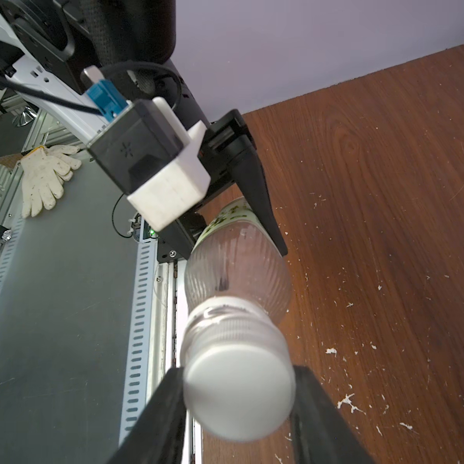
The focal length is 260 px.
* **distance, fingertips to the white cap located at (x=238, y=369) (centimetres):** 1.6
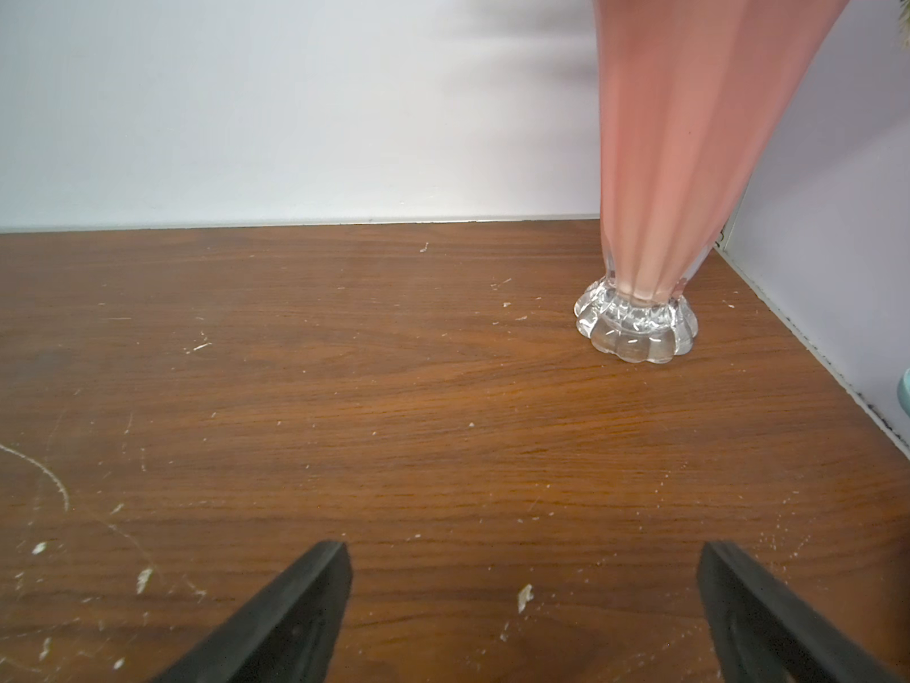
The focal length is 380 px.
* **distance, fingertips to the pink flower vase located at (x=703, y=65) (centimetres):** 19.5
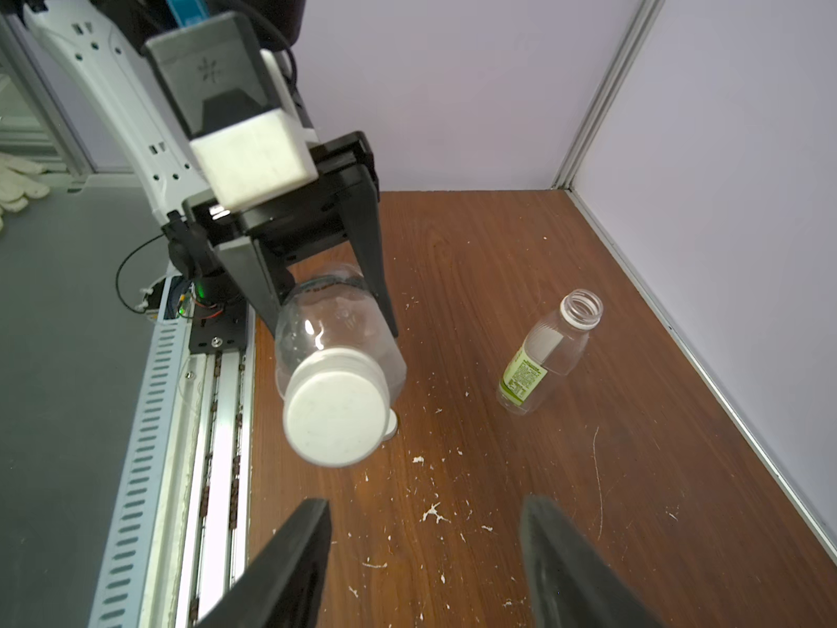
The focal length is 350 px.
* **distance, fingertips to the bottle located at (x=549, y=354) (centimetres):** 34.2
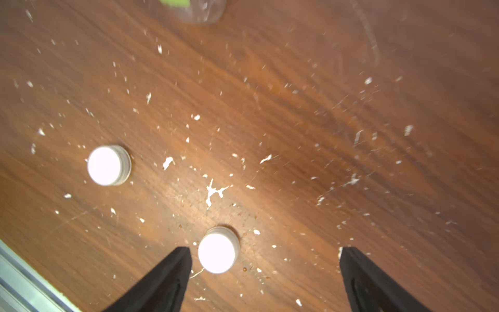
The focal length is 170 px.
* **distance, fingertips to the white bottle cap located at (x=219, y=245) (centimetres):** 9.5
